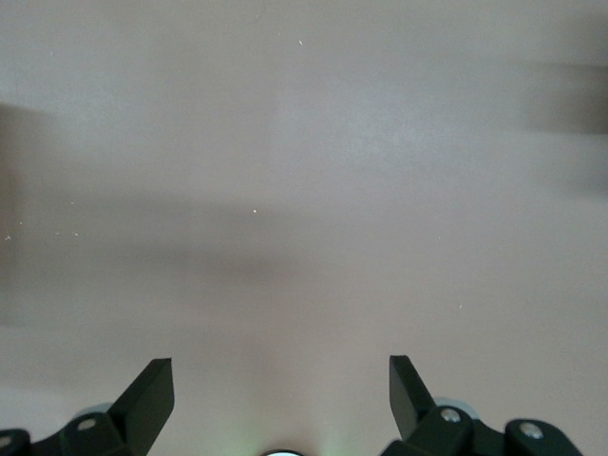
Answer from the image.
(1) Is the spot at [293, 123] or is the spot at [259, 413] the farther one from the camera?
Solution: The spot at [259, 413].
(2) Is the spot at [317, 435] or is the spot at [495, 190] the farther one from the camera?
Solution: The spot at [317, 435].
